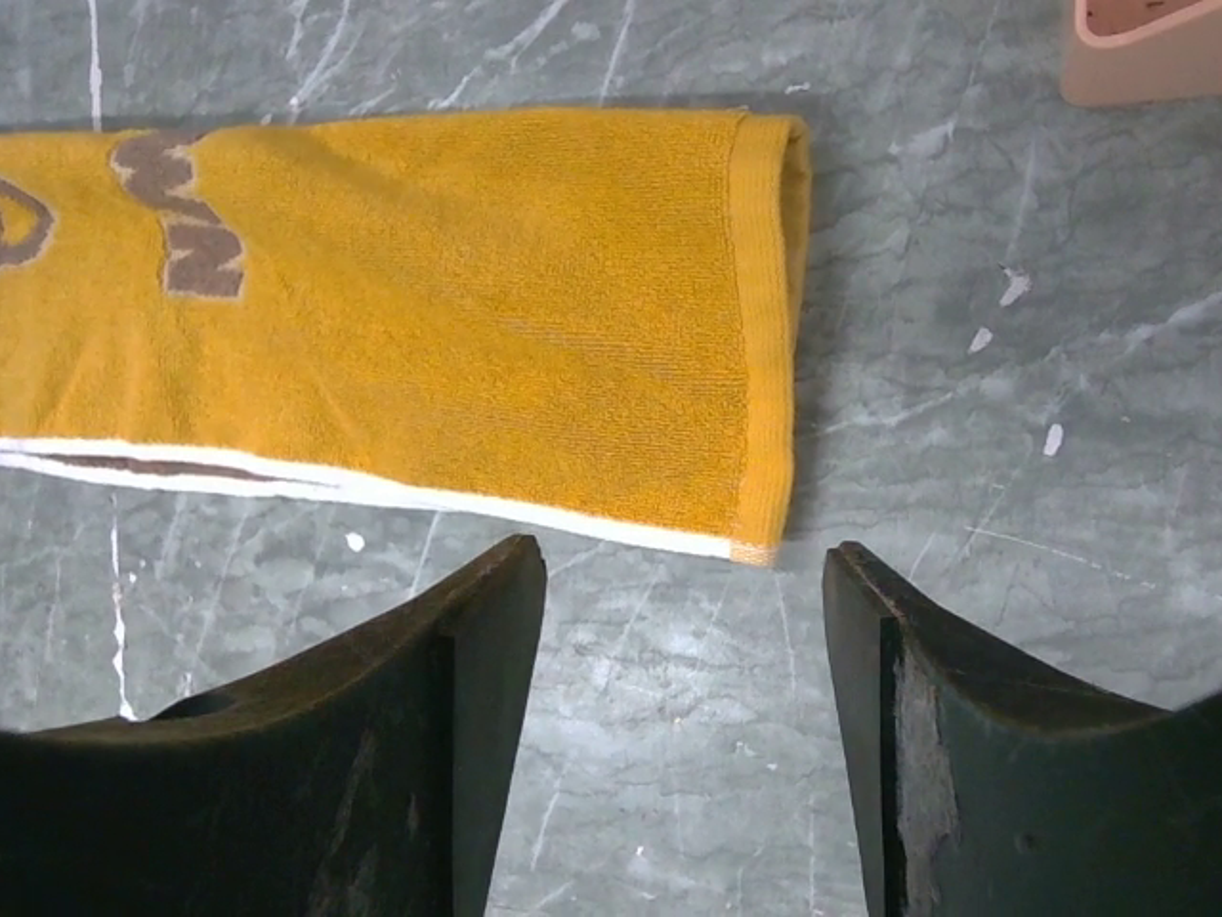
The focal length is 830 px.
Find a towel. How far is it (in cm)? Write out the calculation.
Position in the image: (386, 316)
Opposite edges: (330, 499), (353, 121)
Size in the image = √((353 - 330)² + (499 - 121)²) = 379 px
Real size ≈ 12.3 cm
Distance = focal length · real size / size in the image = 830 · 12.3 / 379 = 26.9 cm
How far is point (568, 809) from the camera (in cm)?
27.1
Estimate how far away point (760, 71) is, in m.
0.23
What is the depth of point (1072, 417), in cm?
21.1
